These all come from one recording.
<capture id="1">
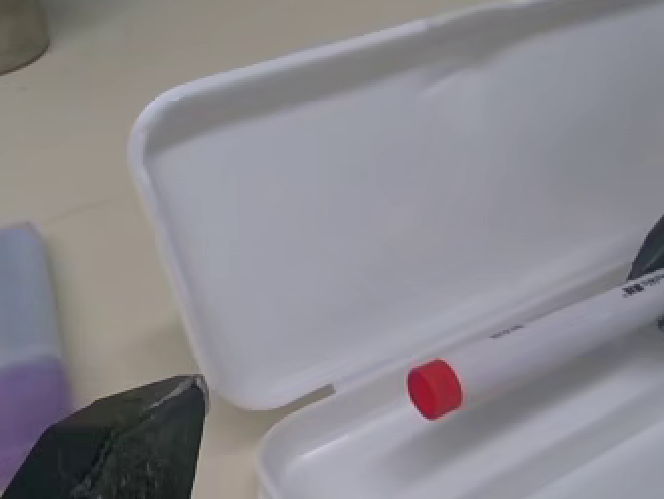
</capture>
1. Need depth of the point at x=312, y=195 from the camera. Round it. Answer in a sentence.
In camera coordinates, the point at x=312, y=195 has a depth of 22cm.
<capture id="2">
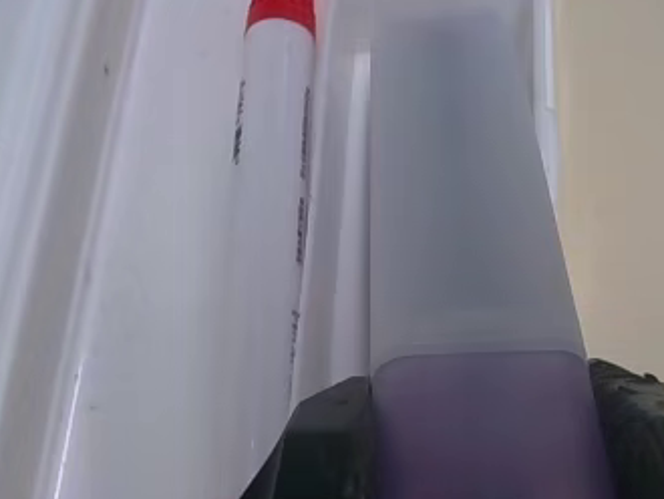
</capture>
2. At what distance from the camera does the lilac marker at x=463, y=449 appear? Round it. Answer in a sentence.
The lilac marker at x=463, y=449 lies at roughly 8cm from the camera.
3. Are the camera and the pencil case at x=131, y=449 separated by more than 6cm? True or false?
True.
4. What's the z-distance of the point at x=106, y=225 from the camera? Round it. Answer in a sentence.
Looking through the camera, the point at x=106, y=225 is about 15cm away.
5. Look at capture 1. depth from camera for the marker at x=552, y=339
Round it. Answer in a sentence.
Relative to the camera, the marker at x=552, y=339 sits at a depth of 21cm.
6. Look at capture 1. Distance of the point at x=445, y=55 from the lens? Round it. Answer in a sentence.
The depth at the point at x=445, y=55 is 22cm.
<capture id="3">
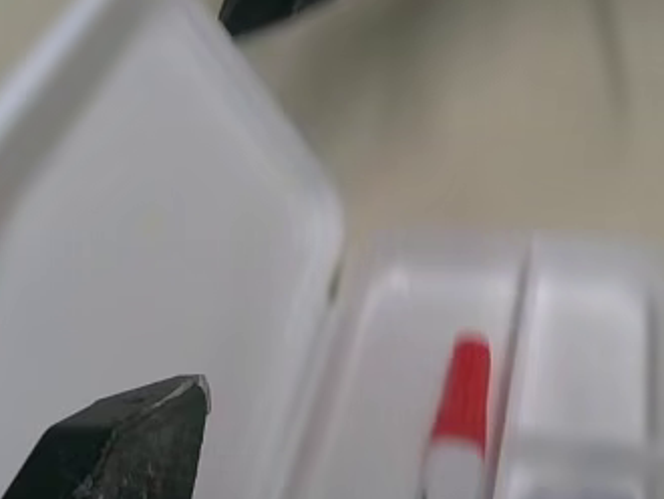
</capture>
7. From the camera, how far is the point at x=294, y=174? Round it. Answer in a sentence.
Measured from the camera, the point at x=294, y=174 is 21cm away.
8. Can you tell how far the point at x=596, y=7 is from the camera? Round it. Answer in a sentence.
The depth at the point at x=596, y=7 is 30cm.
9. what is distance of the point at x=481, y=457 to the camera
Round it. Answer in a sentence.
Measured from the camera, the point at x=481, y=457 is 18cm away.
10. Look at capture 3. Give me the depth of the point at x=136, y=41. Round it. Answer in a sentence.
From the lens, the point at x=136, y=41 is about 17cm away.
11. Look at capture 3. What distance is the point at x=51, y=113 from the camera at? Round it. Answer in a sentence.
The camera sees the point at x=51, y=113 at a depth of 15cm.
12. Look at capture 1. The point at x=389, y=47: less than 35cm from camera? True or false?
True.
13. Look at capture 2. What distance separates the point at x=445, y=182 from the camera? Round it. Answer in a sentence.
The distance between the camera and the point at x=445, y=182 comes out to 11cm.
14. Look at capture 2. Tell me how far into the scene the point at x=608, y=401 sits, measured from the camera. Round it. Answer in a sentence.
Measured from the camera, the point at x=608, y=401 is 8cm away.
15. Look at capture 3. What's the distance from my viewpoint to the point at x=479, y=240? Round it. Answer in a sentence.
From the lens, the point at x=479, y=240 is about 23cm away.
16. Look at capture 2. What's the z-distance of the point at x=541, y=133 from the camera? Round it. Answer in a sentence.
The point at x=541, y=133 lies at roughly 14cm from the camera.
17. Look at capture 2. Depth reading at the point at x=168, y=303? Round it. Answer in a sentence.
The photo places the point at x=168, y=303 at a depth of 14cm.
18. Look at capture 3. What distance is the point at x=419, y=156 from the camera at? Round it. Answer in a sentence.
The z-distance from the camera to the point at x=419, y=156 is 26cm.
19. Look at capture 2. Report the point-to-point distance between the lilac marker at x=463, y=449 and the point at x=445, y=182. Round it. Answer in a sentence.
The segment joining the lilac marker at x=463, y=449 and the point at x=445, y=182 has a length of 4cm.
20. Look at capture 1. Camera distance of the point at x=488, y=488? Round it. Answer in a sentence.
The distance between the camera and the point at x=488, y=488 comes out to 21cm.
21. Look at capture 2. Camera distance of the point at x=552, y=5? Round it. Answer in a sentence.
The point at x=552, y=5 sits 16cm from the camera.
